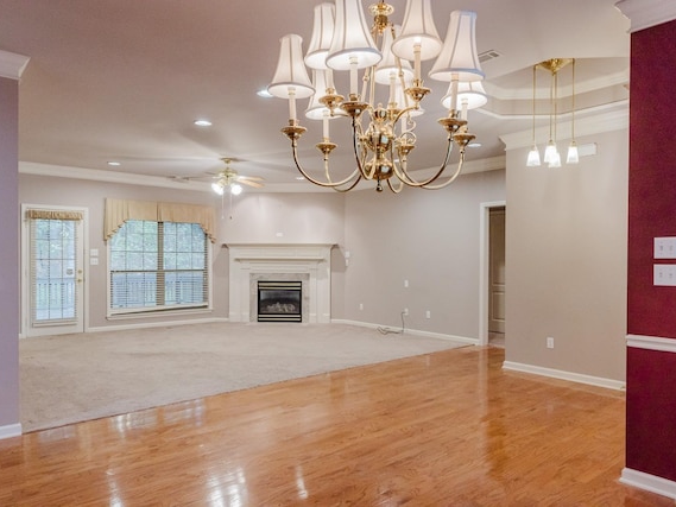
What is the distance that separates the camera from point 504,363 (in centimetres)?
563

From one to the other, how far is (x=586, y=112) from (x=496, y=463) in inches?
135

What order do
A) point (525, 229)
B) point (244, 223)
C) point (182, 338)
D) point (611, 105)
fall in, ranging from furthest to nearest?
point (244, 223) → point (182, 338) → point (525, 229) → point (611, 105)

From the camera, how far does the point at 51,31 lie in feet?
9.80

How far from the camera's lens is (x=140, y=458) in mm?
3111

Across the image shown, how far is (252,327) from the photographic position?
8.66 meters

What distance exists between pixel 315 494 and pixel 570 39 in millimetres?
3103

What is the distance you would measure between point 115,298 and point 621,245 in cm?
746

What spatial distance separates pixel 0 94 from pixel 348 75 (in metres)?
2.43

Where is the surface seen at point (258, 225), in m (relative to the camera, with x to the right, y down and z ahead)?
(-1.53, -0.55, 9.46)

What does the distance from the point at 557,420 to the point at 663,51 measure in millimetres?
2679

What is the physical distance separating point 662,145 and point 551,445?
6.66 ft

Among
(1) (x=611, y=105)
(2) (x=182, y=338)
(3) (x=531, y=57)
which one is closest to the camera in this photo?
(3) (x=531, y=57)

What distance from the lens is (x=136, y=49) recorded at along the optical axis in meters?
3.24

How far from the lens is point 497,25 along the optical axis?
2.89 meters

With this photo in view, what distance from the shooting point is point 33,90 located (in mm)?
4054

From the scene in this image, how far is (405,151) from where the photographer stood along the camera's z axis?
8.83ft

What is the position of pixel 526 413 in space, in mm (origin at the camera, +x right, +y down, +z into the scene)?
(1543, 1310, 3976)

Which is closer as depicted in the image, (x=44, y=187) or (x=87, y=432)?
(x=87, y=432)

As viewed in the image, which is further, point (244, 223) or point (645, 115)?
point (244, 223)

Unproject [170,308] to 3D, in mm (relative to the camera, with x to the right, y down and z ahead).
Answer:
(-3004, 980, 8823)

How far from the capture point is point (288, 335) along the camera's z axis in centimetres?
783
